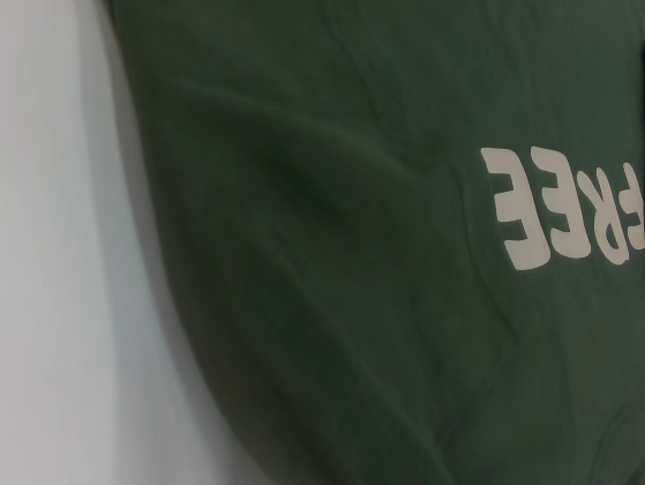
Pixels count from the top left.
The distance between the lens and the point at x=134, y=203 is 18.7 cm.
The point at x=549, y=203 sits 32.5 cm from the camera.
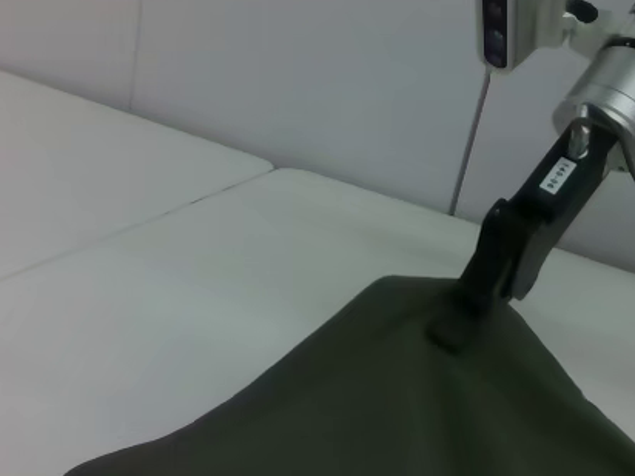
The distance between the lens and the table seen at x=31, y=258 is 64.9 cm.
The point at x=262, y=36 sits 96.3 cm from the camera.
